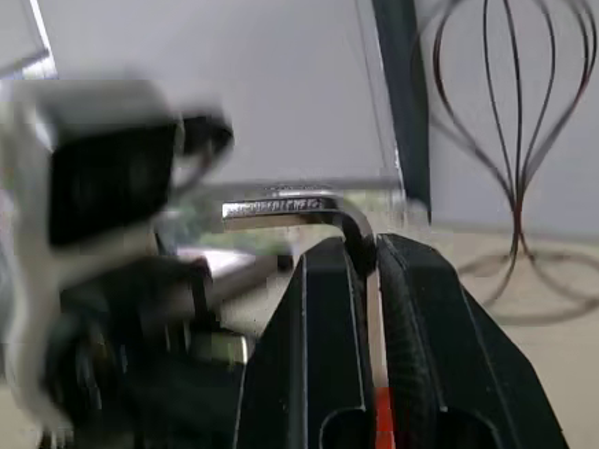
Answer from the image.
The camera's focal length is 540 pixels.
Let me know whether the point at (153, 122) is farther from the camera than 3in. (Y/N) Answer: Y
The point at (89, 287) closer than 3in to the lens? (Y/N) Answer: N
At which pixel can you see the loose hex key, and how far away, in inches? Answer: (302, 208), 4in
